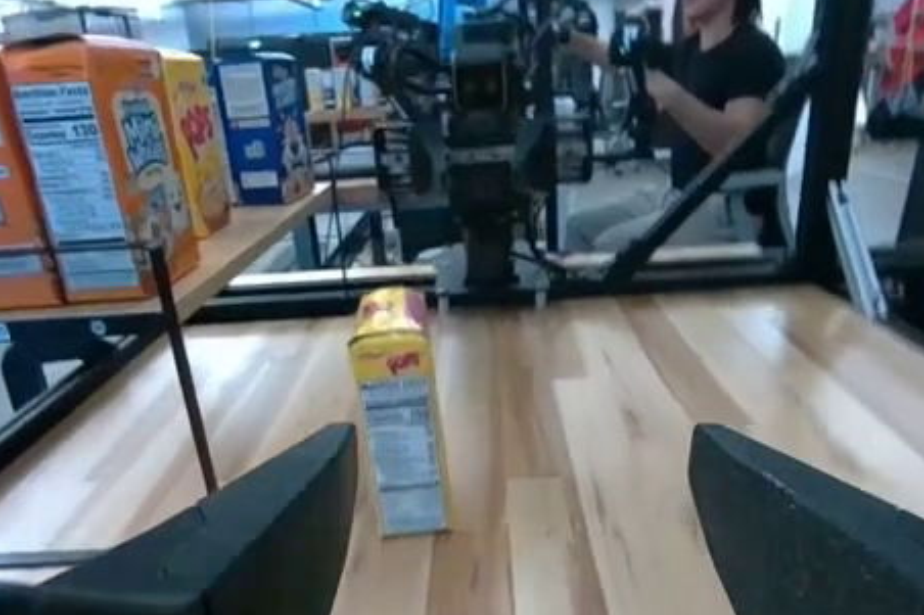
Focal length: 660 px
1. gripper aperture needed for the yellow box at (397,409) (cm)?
Looks like 3.9 cm.
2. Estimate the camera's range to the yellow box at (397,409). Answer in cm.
Looks like 34.7 cm.
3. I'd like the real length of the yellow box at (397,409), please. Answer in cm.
14.1 cm, roughly.
